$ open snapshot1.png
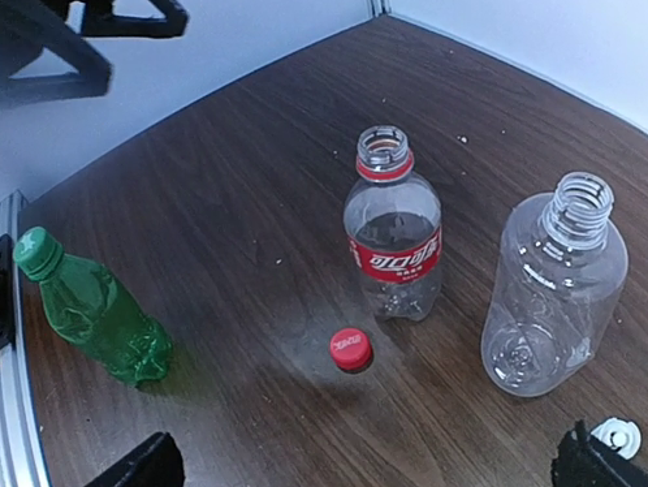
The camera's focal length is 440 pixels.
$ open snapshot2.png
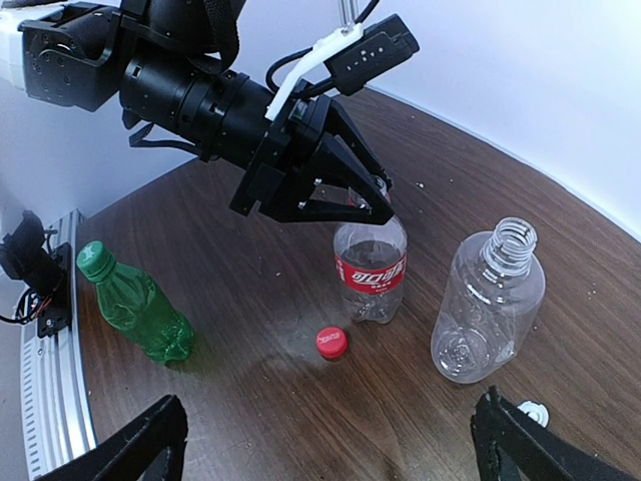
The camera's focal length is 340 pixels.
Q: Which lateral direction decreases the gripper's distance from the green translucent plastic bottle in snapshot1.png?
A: left
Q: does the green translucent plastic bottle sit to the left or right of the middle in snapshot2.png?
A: left
